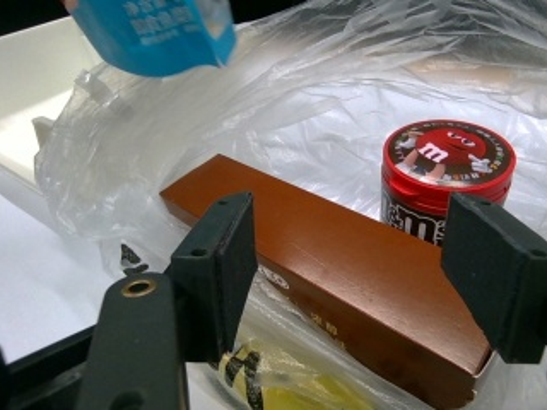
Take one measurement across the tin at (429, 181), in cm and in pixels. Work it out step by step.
Real span ≈ 6.0 cm
Opposite edges: (382, 181), (510, 181)
Span in pixels = 510 - 382 = 128 px
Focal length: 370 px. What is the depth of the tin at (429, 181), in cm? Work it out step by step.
Distance = focal length × real span / span in pixels = 370 × 6.0 / 128 = 17.3 cm
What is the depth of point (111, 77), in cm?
22.1
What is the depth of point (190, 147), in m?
0.250
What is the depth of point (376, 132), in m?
0.327
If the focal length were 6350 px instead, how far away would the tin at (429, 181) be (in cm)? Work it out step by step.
Distance = focal length × real span / span in pixels = 6350 × 6.0 / 128 = 297.7 cm
